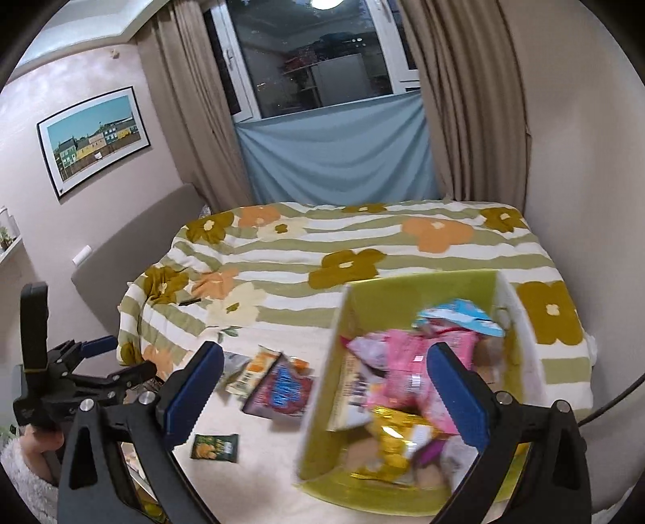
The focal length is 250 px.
<question>Quick one: depth of the green striped flower blanket @ (363, 250)? Answer "NOT_FOUND" if you can't see it.</question>
<answer>Somewhere near 95.4 cm.</answer>
<question>What's the distance from my viewpoint to the dark green packet? Answer "NOT_FOUND" if you can't see it.</question>
<answer>It's roughly 31.7 cm from the lens.</answer>
<question>Which is the far one, the green box @ (423, 282) or the spot at (232, 156)? Answer "NOT_FOUND" if you can't see it.</question>
<answer>That's the spot at (232, 156).</answer>
<question>i need the depth for the spot at (518, 202)</question>
<answer>102.1 cm, roughly.</answer>
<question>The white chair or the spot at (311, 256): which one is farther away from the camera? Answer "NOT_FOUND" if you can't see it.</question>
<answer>NOT_FOUND</answer>
